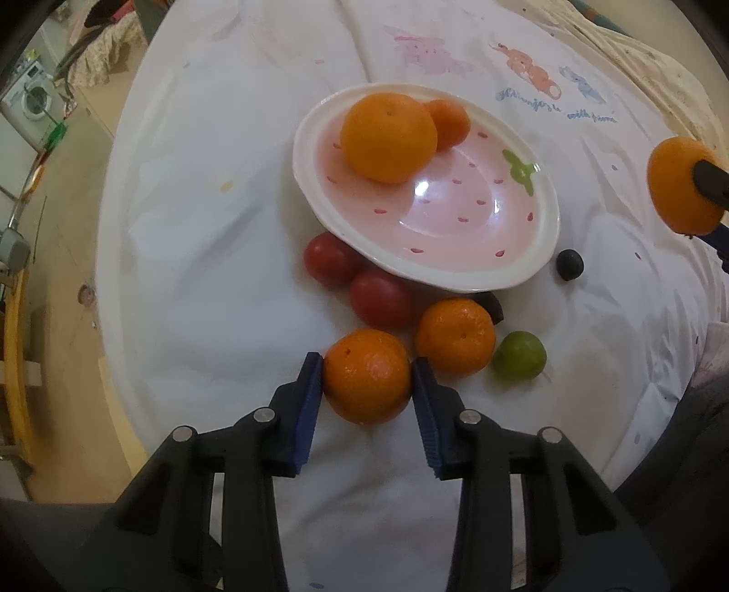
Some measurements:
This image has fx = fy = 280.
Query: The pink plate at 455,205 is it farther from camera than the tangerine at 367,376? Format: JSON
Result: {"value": true}
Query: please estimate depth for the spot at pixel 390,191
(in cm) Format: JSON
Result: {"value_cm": 18.4}
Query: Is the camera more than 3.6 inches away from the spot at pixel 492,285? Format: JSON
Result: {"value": true}
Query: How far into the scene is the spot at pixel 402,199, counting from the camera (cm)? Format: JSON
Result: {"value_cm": 18.4}
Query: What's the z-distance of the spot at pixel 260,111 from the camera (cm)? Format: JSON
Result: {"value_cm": 18.0}
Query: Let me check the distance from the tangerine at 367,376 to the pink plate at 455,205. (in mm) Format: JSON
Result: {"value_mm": 144}
